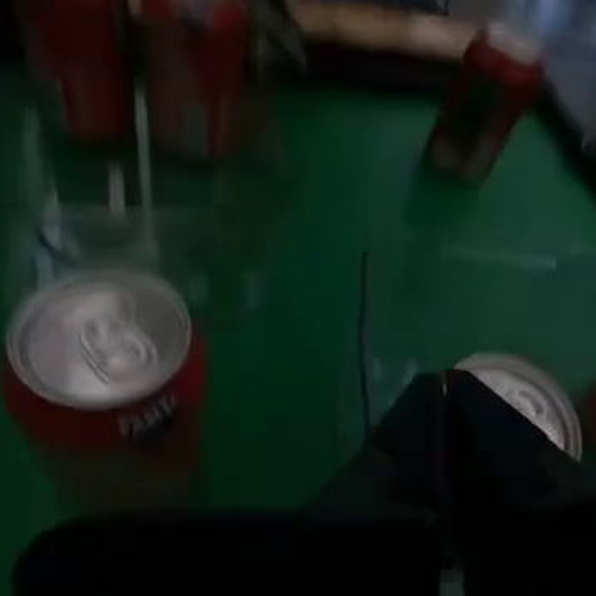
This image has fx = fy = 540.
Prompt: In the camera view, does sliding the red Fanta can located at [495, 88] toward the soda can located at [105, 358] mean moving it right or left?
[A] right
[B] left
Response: B

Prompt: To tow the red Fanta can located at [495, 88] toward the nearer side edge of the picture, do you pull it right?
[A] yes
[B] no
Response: A

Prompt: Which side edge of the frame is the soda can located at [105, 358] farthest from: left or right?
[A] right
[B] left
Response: A

